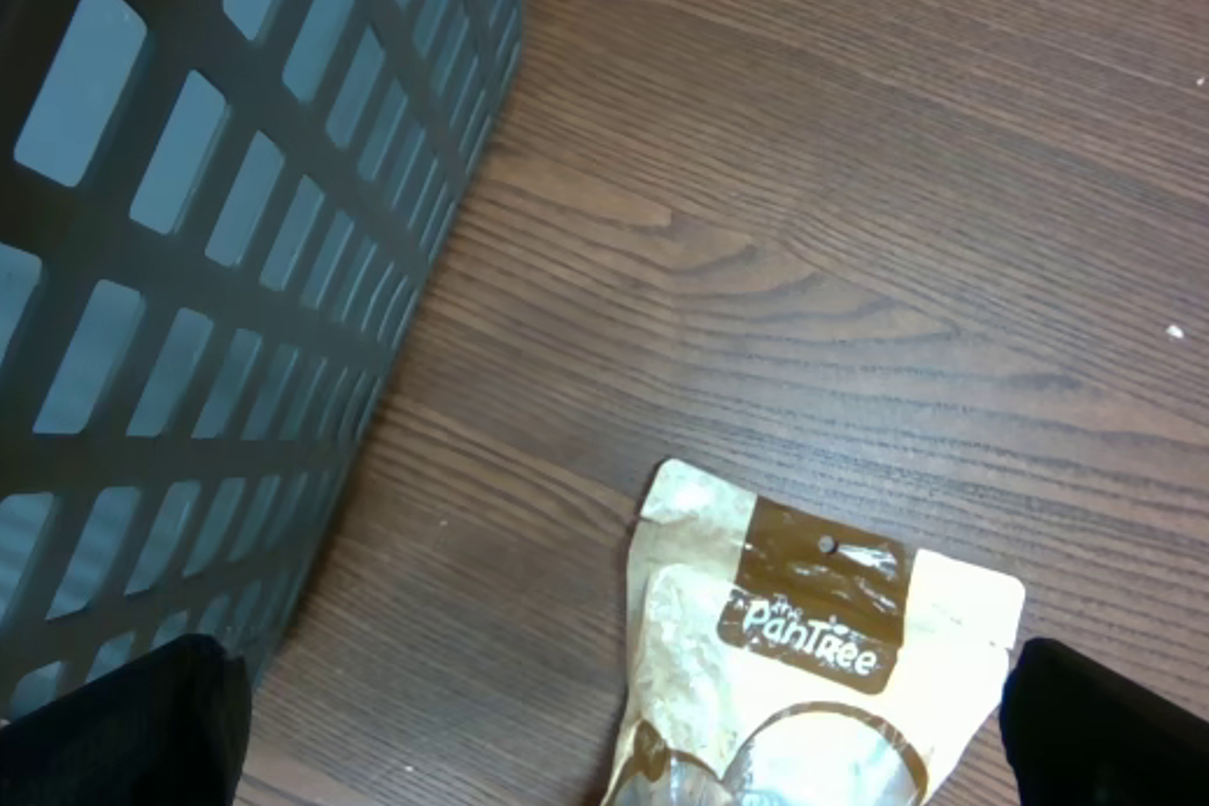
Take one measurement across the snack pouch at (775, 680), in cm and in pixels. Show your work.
Physical size ≈ 14.5 cm
Opposite edges: (627, 643), (975, 730)
Size in pixels = √((975 − 627)² + (730 − 643)²) = 359 px
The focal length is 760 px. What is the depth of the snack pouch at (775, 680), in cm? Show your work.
Distance from the camera = focal length × physical size ÷ size in pixels = 760 × 14.5 ÷ 359 = 30.7 cm
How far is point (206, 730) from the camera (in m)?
0.085
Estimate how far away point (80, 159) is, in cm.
10.5
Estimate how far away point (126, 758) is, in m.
0.072
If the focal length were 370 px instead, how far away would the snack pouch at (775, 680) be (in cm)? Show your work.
Distance from the camera = focal length × physical size ÷ size in pixels = 370 × 14.5 ÷ 359 = 14.9 cm
